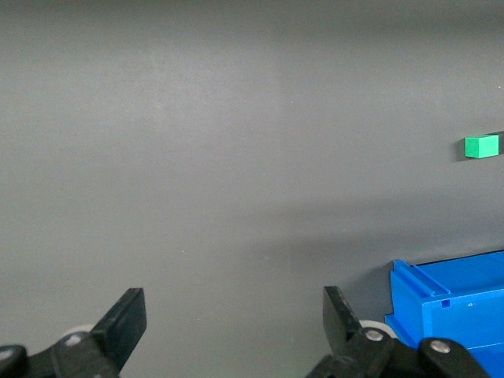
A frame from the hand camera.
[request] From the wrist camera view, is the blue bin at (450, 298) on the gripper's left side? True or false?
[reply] false
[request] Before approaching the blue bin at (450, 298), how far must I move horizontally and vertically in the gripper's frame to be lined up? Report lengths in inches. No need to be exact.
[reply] 12 inches to the right and 5 inches down
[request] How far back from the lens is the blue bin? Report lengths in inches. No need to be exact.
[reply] 18 inches
